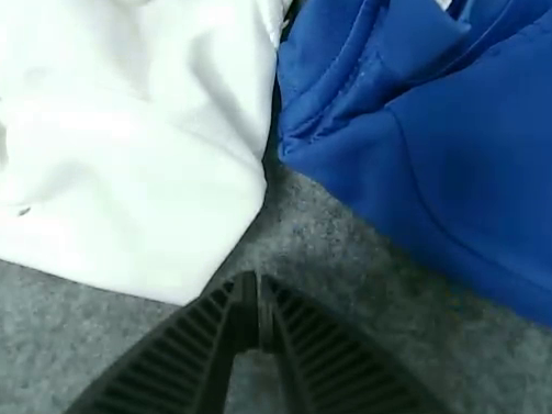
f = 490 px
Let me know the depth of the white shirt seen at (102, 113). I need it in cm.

12.8

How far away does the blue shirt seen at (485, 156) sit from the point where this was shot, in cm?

14.5

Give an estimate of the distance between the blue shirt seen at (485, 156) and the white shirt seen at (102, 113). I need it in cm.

10.8

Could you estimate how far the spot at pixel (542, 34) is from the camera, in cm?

15.3

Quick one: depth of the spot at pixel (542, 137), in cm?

14.8

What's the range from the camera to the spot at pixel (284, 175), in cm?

16.5

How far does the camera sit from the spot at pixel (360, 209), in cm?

15.1

